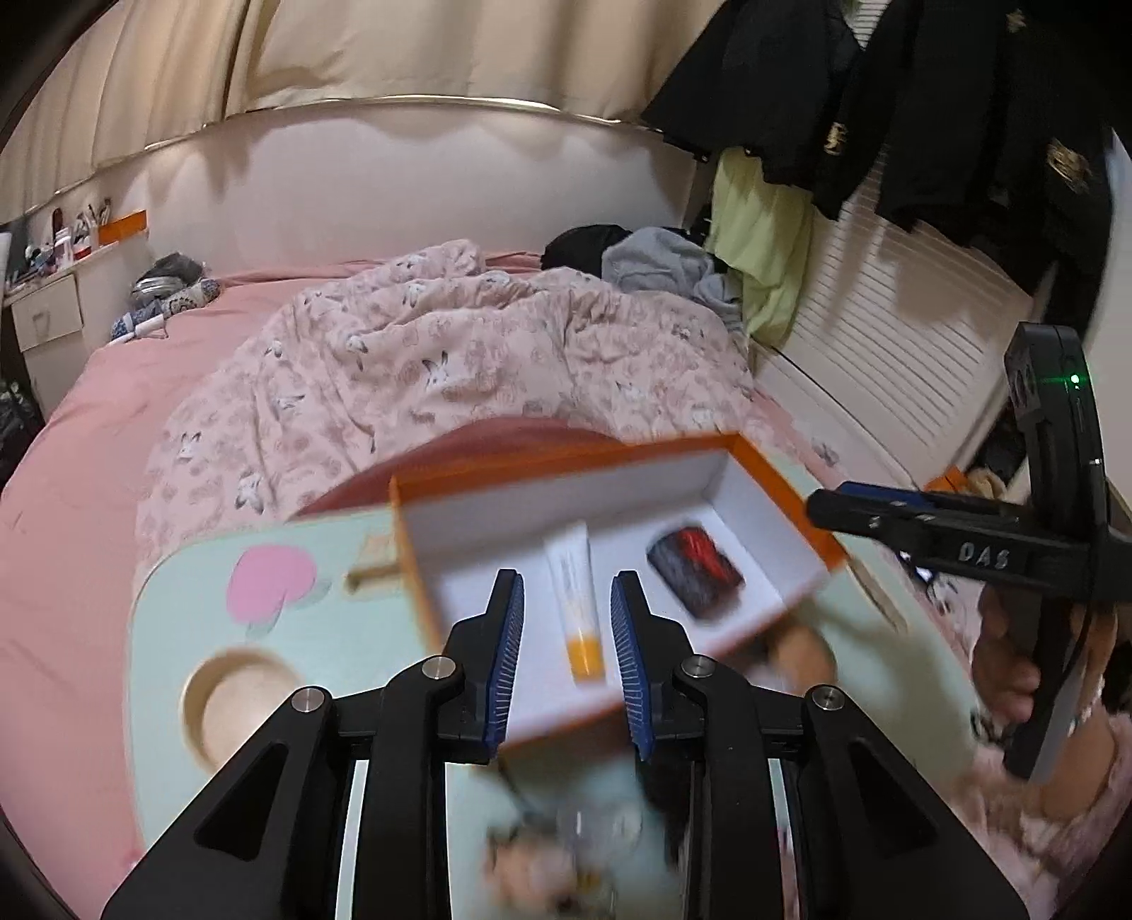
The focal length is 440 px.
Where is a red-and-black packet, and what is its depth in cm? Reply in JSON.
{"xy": [701, 576], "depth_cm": 24.6}
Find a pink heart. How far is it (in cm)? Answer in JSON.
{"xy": [269, 576], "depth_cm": 20.3}
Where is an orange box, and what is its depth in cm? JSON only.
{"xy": [465, 522], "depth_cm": 23.4}
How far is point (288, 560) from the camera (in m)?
0.215
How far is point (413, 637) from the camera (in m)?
0.206
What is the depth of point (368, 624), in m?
0.203
